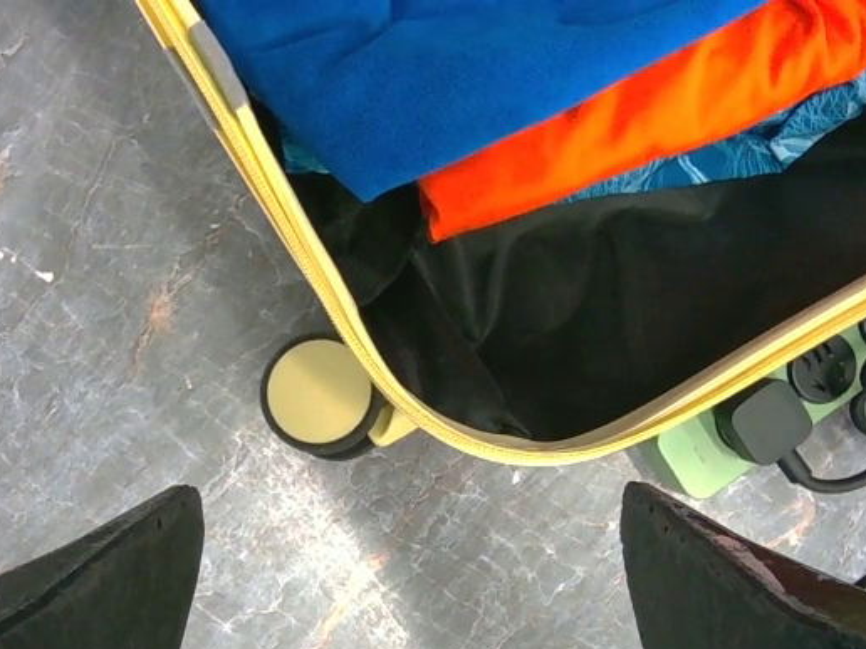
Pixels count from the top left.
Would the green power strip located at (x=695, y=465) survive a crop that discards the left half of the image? yes
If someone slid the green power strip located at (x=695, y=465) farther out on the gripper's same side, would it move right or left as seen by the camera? right
